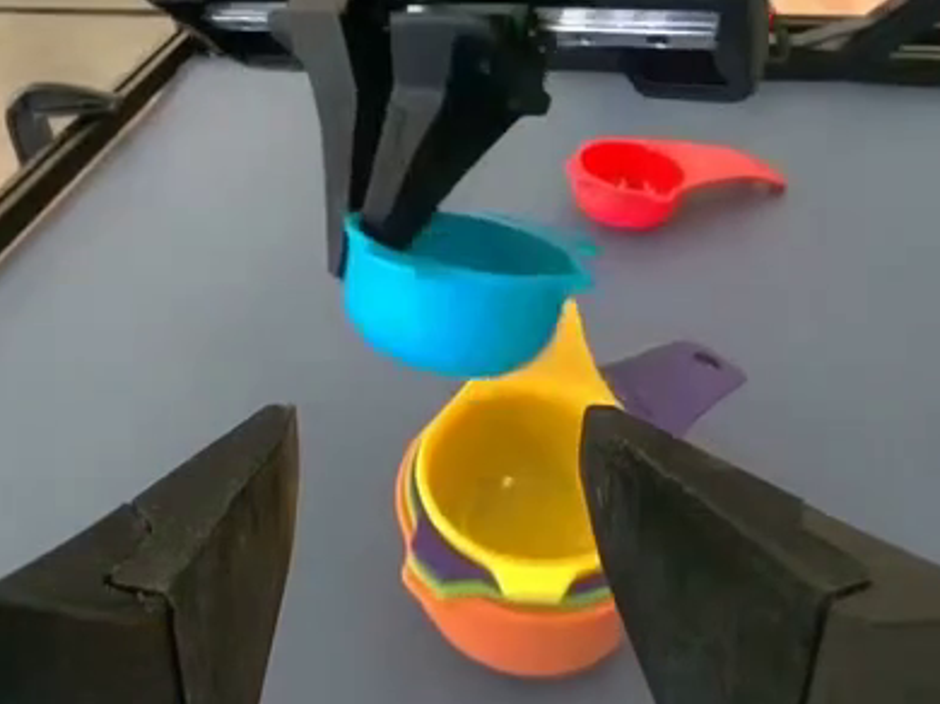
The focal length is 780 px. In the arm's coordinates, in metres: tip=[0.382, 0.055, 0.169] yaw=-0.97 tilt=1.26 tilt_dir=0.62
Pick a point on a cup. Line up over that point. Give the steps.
Cup: at (463, 295)
Spot straight below the gripper: below the image
Offset right in the image: about 0.010 m
Offset up in the image: about 0.078 m
Image right, in the arm's axes = (cos(yaw), sin(yaw)) = (cos(-0.97), sin(-0.97)) = (0.565, -0.825)
Image up, in the arm's axes = (-sin(yaw), cos(yaw)) = (0.825, 0.565)
Move = offset right * image right + offset up * image up = 0.010 * (0.565, -0.825) + 0.078 * (0.825, 0.565) = (0.070, 0.036) m
Target = tip + move = (0.382, 0.055) + (0.070, 0.036) = (0.452, 0.091) m
Length of the move = sqrt(0.070^2 + 0.036^2) = 0.079 m
Lined up before moving (within 0.02 m)? 0.079 >= 0.02, so no
